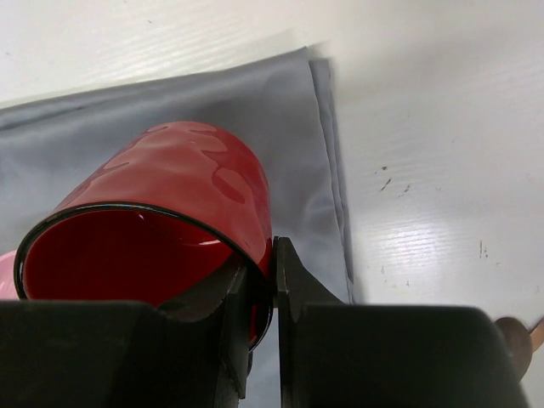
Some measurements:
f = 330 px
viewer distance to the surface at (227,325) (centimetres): 8
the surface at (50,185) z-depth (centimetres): 24
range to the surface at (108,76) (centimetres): 22
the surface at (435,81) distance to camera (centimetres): 20
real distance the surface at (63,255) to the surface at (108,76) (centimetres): 14
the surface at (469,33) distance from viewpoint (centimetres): 19
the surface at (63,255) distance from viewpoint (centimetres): 13
